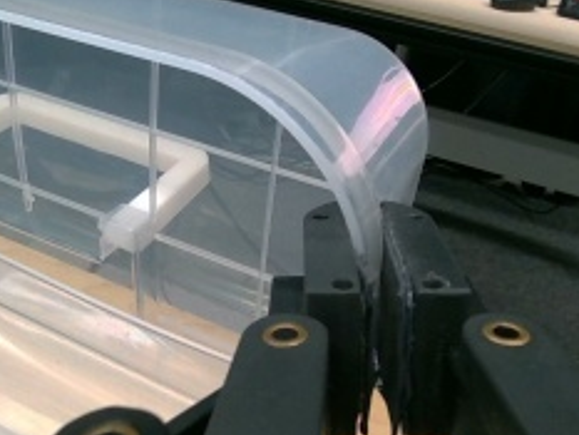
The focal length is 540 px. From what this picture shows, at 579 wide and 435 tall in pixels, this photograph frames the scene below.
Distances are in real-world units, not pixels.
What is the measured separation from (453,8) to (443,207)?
88.9 cm

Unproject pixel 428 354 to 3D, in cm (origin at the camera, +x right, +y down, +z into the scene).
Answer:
(2.1, 2.0, 8.0)

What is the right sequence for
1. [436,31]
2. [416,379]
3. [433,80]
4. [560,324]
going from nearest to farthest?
[416,379] → [436,31] → [560,324] → [433,80]

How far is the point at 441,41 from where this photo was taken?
0.895m

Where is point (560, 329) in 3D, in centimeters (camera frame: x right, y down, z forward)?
(70.6, 29.1, 137.0)

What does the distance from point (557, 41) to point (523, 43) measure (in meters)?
0.096

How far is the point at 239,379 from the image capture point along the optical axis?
0.212 feet

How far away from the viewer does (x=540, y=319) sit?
139.9 cm

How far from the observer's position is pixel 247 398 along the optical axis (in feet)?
0.202

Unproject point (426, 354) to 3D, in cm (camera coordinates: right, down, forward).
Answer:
(2.0, 2.0, 8.0)

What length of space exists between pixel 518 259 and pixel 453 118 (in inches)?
18.68

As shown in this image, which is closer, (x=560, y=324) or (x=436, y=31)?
(x=436, y=31)

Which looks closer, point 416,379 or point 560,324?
point 416,379

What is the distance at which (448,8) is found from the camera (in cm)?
101.3

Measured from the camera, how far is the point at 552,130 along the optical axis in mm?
1679

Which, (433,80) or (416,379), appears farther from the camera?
(433,80)

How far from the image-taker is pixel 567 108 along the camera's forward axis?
163.8cm

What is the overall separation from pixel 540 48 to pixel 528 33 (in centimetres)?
9.1

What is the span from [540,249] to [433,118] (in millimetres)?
552

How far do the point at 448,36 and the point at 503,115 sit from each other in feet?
3.057

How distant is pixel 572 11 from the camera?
105.5 cm

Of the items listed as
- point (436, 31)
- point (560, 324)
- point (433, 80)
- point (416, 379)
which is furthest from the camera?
point (433, 80)

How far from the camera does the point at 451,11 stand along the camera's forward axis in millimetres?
1003
